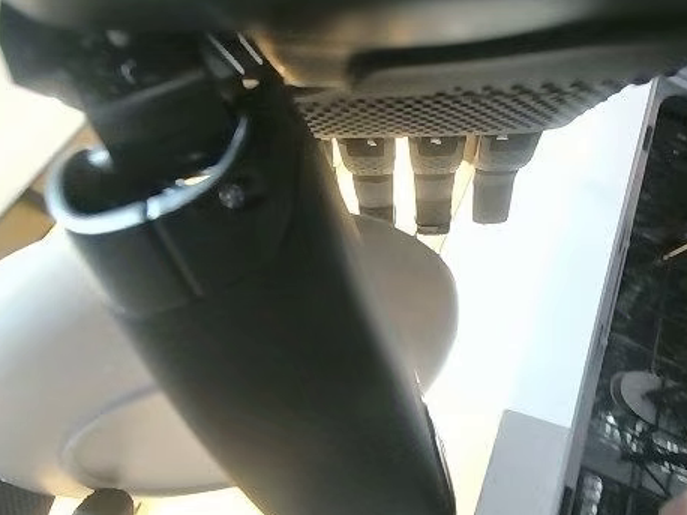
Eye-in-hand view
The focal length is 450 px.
What is the distance between the camera and the spot at pixel (504, 392)? Measure in inches.
10 in
Checking: how far is the spot at pixel (318, 385) from my camera right now? Measure in inches.
3 in
The spot at pixel (516, 159) is how far from the camera? Measure in inches.
5 in
Along the viewing direction, how far away is the spot at pixel (315, 18)? Measure in inches.
2 in
